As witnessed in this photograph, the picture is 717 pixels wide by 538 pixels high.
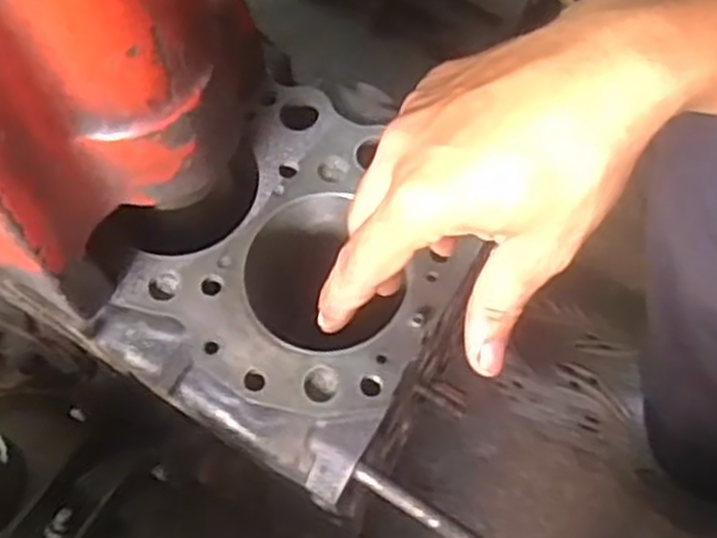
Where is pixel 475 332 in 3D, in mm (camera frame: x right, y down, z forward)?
(46, 22, 324)

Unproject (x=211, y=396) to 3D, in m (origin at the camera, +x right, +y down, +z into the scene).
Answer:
(-0.084, 0.069, 0.493)

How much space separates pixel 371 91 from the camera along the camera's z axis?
52.8 centimetres

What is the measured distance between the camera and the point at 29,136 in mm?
332

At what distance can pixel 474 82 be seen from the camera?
28.5 centimetres

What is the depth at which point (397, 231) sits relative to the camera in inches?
11.64

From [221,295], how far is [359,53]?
1.690ft

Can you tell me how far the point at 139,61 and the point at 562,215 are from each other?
0.177 meters

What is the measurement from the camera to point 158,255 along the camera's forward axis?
48.0 centimetres

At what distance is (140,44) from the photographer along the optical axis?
1.028 ft

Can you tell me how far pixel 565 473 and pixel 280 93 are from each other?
1.374 feet

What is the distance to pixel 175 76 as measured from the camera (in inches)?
13.55

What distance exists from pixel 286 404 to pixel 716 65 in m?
0.279

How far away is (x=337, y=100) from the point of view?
1.707ft

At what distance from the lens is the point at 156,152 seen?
0.374 metres

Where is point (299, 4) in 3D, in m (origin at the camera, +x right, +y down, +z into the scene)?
(-0.068, -0.309, 0.907)

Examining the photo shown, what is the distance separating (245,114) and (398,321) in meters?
0.169

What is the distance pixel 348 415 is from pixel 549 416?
29.5cm
